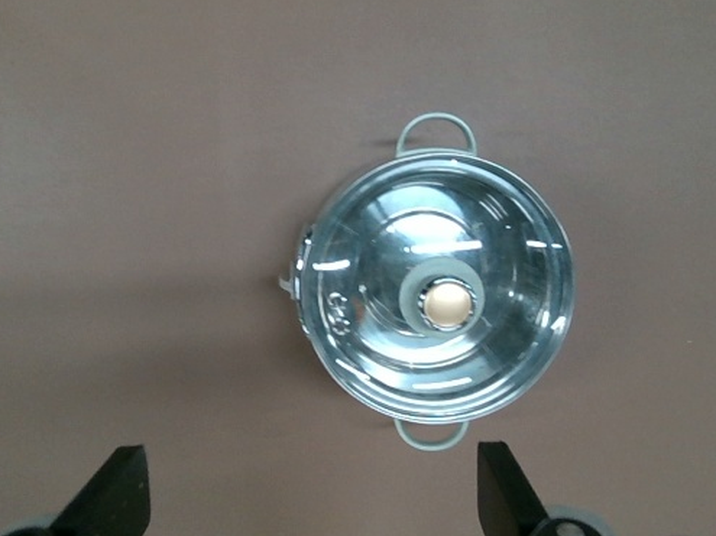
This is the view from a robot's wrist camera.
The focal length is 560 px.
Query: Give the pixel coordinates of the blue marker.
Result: Not in view
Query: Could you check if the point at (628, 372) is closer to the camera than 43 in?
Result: Yes
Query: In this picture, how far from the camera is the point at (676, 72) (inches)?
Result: About 23.6 in
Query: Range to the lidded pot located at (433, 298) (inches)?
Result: About 17.5 in
